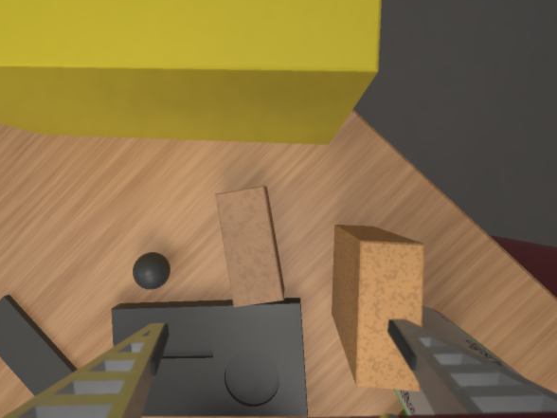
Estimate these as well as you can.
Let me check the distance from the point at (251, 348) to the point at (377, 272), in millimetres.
About 124 mm.
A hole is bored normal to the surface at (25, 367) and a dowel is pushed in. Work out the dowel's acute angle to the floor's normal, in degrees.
About 0°.
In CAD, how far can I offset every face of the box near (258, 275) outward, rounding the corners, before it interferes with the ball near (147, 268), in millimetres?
About 43 mm.
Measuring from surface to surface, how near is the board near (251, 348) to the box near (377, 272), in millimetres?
About 20 mm.
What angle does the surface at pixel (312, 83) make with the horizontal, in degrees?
About 90°.
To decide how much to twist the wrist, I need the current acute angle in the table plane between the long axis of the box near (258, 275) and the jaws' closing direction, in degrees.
About 81°.
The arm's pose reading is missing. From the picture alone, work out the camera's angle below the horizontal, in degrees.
About 87°.
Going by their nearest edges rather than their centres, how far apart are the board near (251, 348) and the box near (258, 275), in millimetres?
About 3 mm.
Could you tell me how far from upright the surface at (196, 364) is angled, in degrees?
About 90°.
